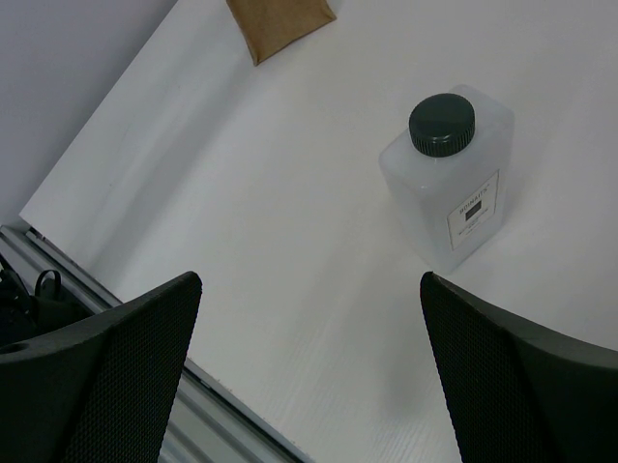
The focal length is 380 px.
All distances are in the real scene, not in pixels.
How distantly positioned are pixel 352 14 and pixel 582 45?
293 millimetres

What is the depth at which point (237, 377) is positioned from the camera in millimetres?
383

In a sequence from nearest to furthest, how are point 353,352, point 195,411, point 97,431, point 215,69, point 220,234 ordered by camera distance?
1. point 97,431
2. point 353,352
3. point 195,411
4. point 220,234
5. point 215,69

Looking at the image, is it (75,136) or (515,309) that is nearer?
(515,309)

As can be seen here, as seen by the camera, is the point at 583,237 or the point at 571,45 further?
the point at 571,45

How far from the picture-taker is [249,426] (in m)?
0.360

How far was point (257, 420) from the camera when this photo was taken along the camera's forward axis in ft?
1.177

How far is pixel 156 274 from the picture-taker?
0.483 m

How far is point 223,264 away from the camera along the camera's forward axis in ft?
1.469

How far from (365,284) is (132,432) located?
292 millimetres

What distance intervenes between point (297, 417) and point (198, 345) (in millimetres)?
140

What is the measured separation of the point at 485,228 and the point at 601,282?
0.320 feet

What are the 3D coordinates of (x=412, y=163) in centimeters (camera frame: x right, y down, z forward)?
(6.0, -3.9, 22.0)

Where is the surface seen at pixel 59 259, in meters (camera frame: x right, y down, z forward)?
(-0.380, 0.043, 0.575)

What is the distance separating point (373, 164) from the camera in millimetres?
422

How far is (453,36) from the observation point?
17.82 inches

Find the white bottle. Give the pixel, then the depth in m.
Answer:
[451, 184], 0.219 m

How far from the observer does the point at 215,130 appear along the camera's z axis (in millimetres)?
551
